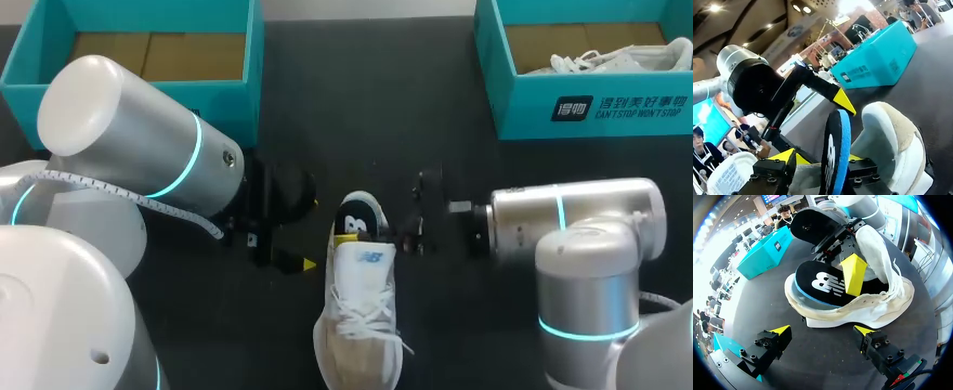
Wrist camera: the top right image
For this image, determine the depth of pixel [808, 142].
1.4 feet
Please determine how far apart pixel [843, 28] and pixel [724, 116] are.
21.1 feet
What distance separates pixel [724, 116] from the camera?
3.3 feet
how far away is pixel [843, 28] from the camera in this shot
17.9 feet
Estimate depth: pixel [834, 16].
16.5 feet
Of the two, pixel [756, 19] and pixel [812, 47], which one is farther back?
pixel [812, 47]
